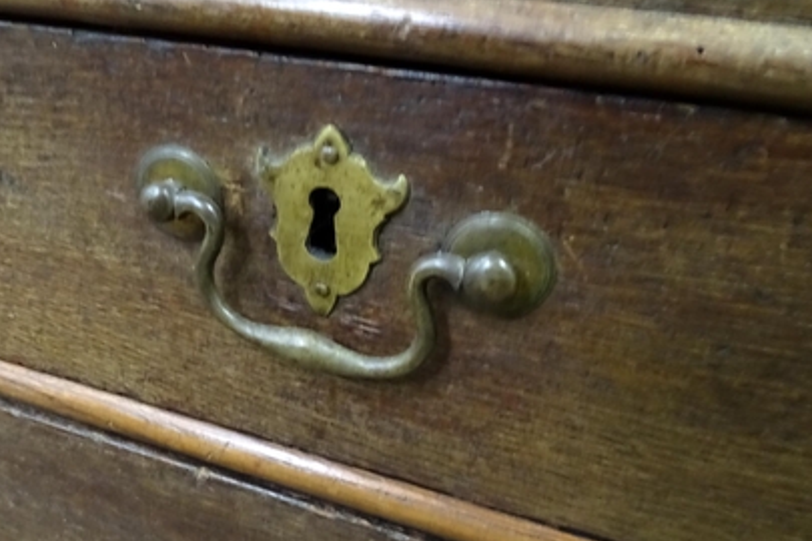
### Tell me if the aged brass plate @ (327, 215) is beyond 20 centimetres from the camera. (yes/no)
Yes.

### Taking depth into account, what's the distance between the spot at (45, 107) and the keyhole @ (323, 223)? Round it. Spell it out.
Seven centimetres.

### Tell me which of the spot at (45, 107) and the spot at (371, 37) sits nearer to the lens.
The spot at (371, 37).

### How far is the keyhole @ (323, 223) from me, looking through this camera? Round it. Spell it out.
Thirty-two centimetres.

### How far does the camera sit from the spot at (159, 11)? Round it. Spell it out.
Thirty centimetres.

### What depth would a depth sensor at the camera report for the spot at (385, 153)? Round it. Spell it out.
Thirty centimetres.

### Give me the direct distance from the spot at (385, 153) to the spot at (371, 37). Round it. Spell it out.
Three centimetres.

